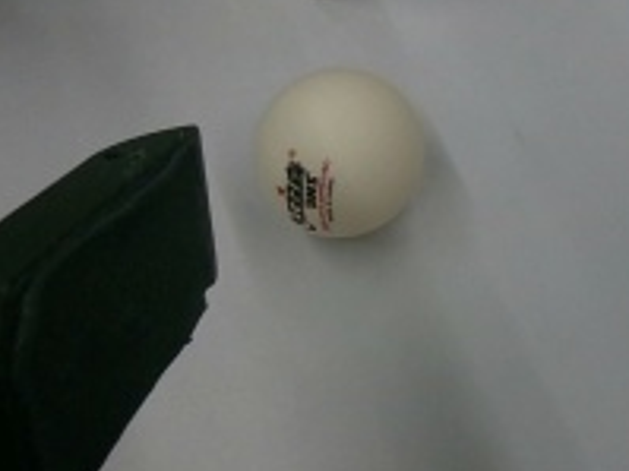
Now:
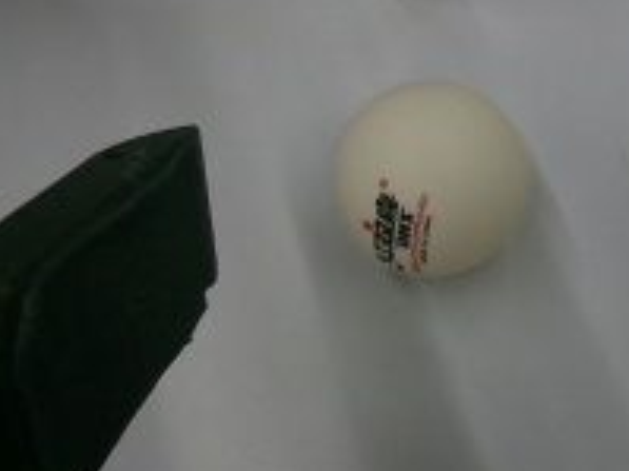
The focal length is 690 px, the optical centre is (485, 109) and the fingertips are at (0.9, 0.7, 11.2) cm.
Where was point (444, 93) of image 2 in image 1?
[350, 80]
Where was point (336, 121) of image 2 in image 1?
[260, 109]
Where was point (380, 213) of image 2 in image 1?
[291, 178]
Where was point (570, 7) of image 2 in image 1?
[474, 7]
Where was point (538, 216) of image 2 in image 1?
[437, 182]
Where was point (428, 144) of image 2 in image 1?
[331, 119]
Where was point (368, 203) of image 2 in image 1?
[280, 172]
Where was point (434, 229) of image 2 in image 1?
[337, 190]
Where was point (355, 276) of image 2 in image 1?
[279, 242]
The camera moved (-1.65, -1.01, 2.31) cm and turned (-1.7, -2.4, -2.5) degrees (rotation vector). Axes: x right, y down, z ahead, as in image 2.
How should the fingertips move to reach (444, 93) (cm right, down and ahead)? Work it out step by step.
Same point in image 1: (350, 80)
Lens distortion: small
Corrected for the turn = (350, 80) rotated by (1.7, 2.4, 2.5) degrees = (381, 55)
Shift in x = 381 - 444 = -63 px
Pixels from centre = 381 - 485 = -104 px
Depth = (focal length * move right - pixels from centre * move ahead) / shift = (690 * (-1.65) - (-104) * 2.31) / (-63) = (-1138.5 - (-240.24)) / (-63) = -898.26 / (-63) = 14.3 cm
Right of the camera = (x - centre x) * depth / focal length = (444 - 485) * 14.3 / 690 = -0.8 cm
Down from the camera = (y - centre y) * depth / focal length = (93 - 109) * 14.3 / 690 = -0.3 cm
Offset = (right, down, depth) - fingertips = (-0.8, -0.3, 14.3) - (0.9, 0.7, 11.2) = (-1.7, -1.0, 3.1) cm
Would the fingertips close on that exact spot? no
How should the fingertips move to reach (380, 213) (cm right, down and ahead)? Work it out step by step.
Same point in image 1: (291, 178)
Lens distortion: small
Corrected for the turn = (291, 178) rotated by (1.7, 2.4, 2.5) degrees = (320, 149)
Shift in y = 149 - 213 = -64 px
Pixels from centre = 149 - 109 = 40 px
Depth = (focal length * move down - pixels from centre * move ahead) / shift = (690 * (-1.01) - 40 * 2.31) / (-64) = (-696.9 - 92.4) / (-64) = -789.3 / (-64) = 12.3 cm
Right of the camera = (x - centre x) * depth / focal length = (380 - 485) * 12.3 / 690 = -1.9 cm
Down from the camera = (y - centre y) * depth / focal length = (213 - 109) * 12.3 / 690 = 1.9 cm
Offset = (right, down, depth) - fingertips = (-1.9, 1.9, 12.3) - (0.9, 0.7, 11.2) = (-2.8, 1.2, 1.1) cm
Would the fingertips close on that exact spot? maybe
